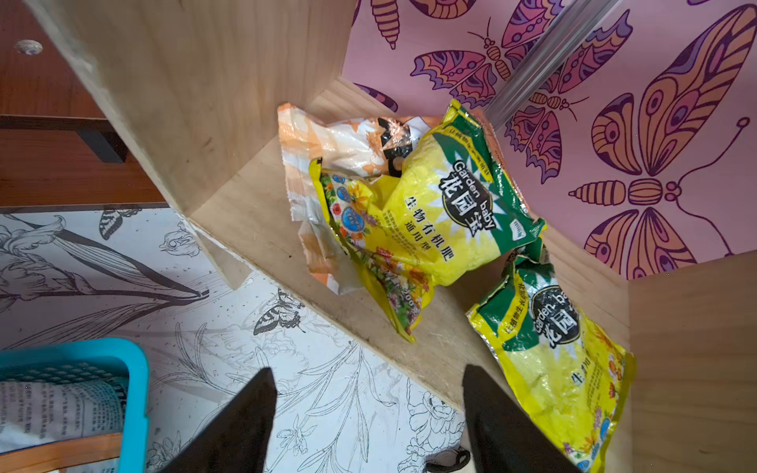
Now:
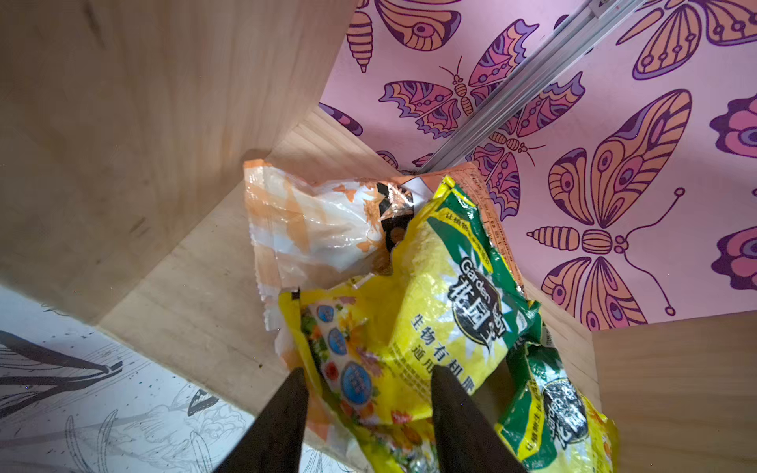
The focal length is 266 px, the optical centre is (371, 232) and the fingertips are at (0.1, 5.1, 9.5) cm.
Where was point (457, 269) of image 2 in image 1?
[450, 167]
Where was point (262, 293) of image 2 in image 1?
[288, 198]
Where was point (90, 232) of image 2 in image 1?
[182, 135]
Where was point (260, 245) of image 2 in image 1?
[289, 165]
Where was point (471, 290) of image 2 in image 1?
[461, 184]
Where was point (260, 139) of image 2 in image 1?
[289, 93]
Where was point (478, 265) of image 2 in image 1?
[474, 170]
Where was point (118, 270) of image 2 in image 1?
[199, 176]
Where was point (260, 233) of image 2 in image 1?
[289, 156]
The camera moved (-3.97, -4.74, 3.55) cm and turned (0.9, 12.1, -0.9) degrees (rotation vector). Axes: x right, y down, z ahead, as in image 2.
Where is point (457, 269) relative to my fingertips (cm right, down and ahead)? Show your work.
Same point in image 1: (450, 167)
Lens distortion: small, but non-square pixels can throw off triangulation
Depth ≈ 14.0 cm
Right of the camera = (x - centre x) × depth / focal length = (457 - 371) × 14.0 / 266 = 4.5 cm
Down from the camera = (y - centre y) × depth / focal length = (269 - 232) × 14.0 / 266 = 1.9 cm
Offset = (right, down, depth) - fingertips = (4.5, 1.9, 14.0) - (0.1, 5.1, 9.5) = (4.4, -3.2, 4.5) cm
If I closed now, would that point be between the fingertips? no
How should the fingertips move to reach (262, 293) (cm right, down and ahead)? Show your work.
Same point in image 1: (288, 198)
Lens distortion: small
Corrected for the turn = (288, 198) rotated by (-0.9, -12.1, 0.9) degrees = (222, 197)
Disparity in y = 197 - 293 = -96 px
Pixels from centre = 197 - 232 = -35 px
Depth = (focal length × move down - pixels from centre × move ahead) / disparity = (266 × (-4.74) - (-35) × 3.55) / (-96) = (-1260.84 - (-124.25)) / (-96) = -1136.59 / (-96) = 11.8 cm
Right of the camera = (x - centre x) × depth / focal length = (262 - 371) × 11.8 / 266 = -4.8 cm
Down from the camera = (y - centre y) × depth / focal length = (293 - 232) × 11.8 / 266 = 2.7 cm
Offset = (right, down, depth) - fingertips = (-4.8, 2.7, 11.8) - (0.1, 5.1, 9.5) = (-4.9, -2.4, 2.3) cm
If I closed now, would that point be between the fingertips? no
